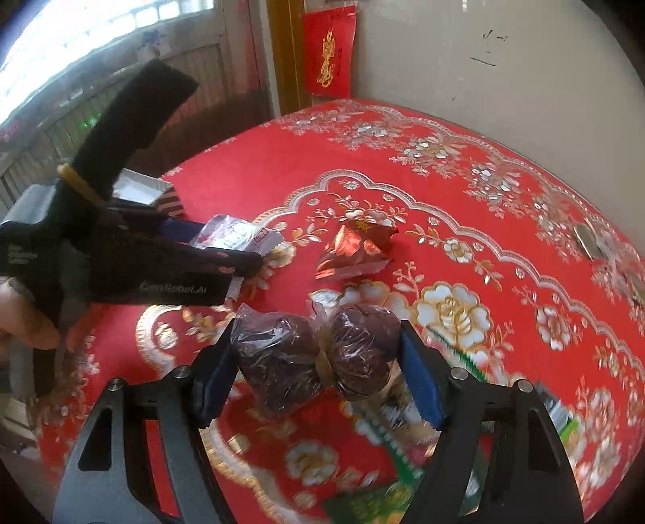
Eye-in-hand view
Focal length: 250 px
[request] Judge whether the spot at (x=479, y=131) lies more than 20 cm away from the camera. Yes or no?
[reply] Yes
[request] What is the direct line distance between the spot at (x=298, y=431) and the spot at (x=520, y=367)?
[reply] 15.7 cm
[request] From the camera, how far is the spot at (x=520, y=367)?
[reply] 12.2 cm
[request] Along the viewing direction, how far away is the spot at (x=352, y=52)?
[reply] 40.5 cm
